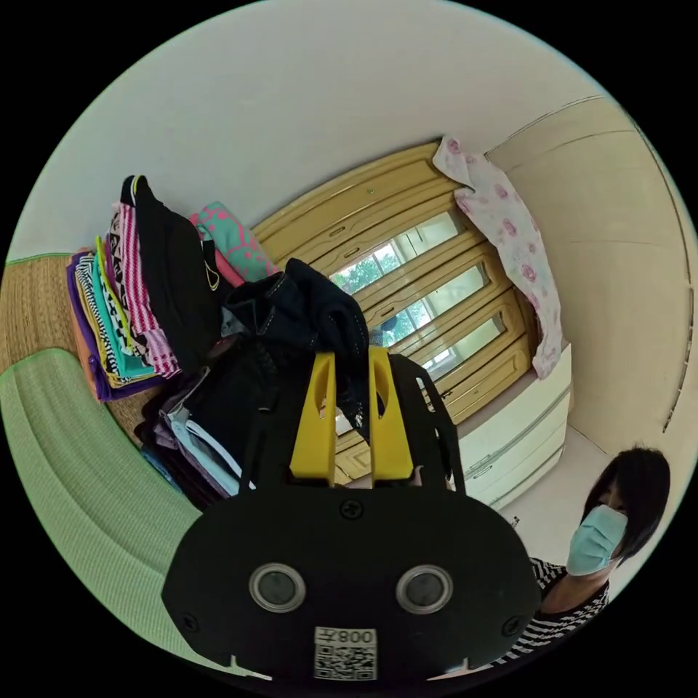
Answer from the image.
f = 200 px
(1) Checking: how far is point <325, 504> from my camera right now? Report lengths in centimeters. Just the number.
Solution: 4.7
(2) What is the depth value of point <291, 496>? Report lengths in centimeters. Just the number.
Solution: 4.9
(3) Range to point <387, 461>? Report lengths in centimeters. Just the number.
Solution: 6.5
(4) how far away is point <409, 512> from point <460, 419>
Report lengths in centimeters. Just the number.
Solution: 202.0
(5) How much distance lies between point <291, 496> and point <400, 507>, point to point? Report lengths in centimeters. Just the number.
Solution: 3.1
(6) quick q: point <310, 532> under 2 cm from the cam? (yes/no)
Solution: no
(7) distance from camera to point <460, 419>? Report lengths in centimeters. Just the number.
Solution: 171.7
